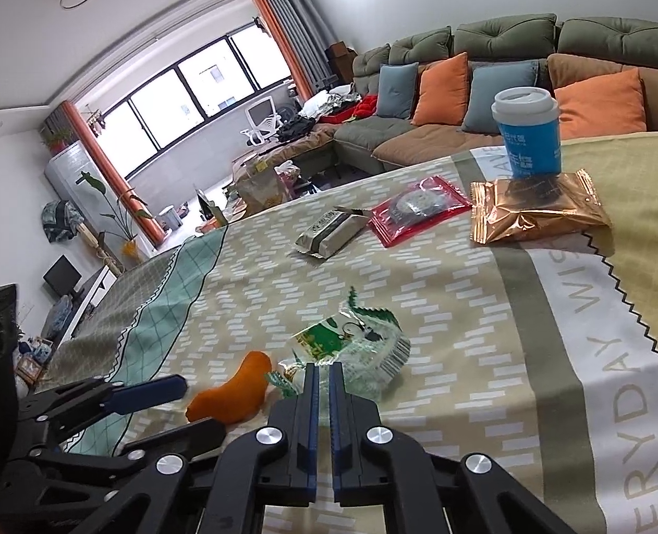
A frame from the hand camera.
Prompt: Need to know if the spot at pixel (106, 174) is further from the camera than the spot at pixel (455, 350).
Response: Yes

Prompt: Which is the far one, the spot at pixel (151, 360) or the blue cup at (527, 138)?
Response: The spot at pixel (151, 360)

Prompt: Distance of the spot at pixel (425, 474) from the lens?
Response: Roughly 6.1 cm

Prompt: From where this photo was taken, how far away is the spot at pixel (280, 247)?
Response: Roughly 31.3 cm

